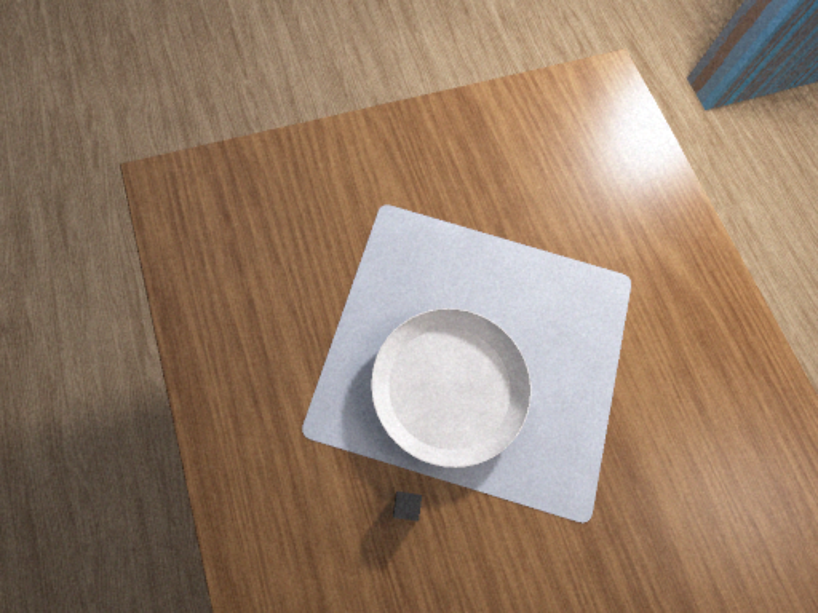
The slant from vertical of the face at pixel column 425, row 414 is 90 deg.
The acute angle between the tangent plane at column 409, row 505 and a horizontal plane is 0 deg.
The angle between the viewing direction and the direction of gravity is 20 deg.
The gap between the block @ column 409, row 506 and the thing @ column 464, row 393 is 39mm.
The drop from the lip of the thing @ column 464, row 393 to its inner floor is 20mm.
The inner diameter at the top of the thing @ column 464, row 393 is 206mm.
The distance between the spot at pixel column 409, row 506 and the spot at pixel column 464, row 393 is 163mm.
